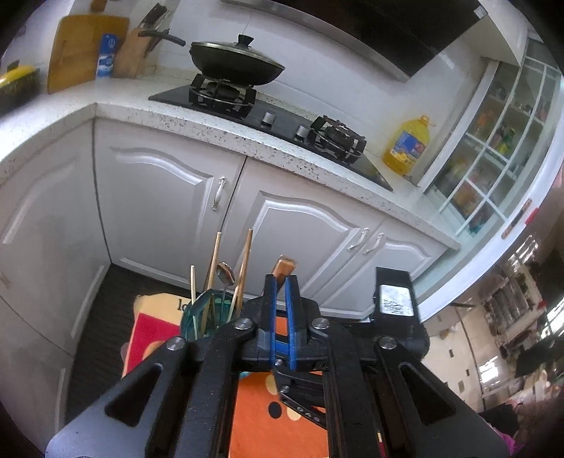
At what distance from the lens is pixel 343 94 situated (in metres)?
0.842

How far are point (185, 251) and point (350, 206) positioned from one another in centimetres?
55.2

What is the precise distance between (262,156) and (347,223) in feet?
1.069

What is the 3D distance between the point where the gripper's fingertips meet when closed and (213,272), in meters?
0.156

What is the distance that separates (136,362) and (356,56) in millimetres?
1253

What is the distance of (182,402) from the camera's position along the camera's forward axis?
0.164 feet

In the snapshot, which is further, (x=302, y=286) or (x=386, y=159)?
(x=386, y=159)

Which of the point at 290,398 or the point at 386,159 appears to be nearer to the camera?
the point at 290,398

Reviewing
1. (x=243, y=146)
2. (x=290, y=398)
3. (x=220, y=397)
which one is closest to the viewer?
(x=220, y=397)

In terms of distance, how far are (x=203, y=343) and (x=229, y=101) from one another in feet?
2.248

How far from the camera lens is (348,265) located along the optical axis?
0.764m

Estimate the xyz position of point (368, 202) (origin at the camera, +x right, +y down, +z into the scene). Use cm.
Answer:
(23.9, -7.7, 54.5)

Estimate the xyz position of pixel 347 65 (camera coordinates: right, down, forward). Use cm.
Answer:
(31.0, -74.8, 74.0)

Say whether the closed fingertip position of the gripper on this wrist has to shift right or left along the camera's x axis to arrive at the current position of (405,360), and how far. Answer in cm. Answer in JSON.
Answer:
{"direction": "right", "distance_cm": 4.4}

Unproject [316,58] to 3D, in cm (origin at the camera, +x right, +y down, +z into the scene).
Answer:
(16.3, -75.8, 72.7)

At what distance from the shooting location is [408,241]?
0.693 m

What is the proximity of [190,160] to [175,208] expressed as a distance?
0.541ft

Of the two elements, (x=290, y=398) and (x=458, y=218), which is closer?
(x=290, y=398)

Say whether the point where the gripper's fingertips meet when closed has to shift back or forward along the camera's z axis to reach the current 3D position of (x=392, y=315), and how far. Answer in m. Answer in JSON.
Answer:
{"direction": "back", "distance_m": 0.030}

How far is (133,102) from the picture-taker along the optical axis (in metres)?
0.369

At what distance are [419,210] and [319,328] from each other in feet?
2.480

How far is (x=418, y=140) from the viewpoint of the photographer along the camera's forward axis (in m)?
0.824

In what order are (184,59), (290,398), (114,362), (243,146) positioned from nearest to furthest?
(290,398), (243,146), (114,362), (184,59)

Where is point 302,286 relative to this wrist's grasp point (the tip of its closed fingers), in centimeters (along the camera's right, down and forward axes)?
(9.5, 18.7, 71.8)

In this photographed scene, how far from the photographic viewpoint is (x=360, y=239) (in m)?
0.663

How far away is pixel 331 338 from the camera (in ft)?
0.236

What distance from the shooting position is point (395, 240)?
0.685 meters
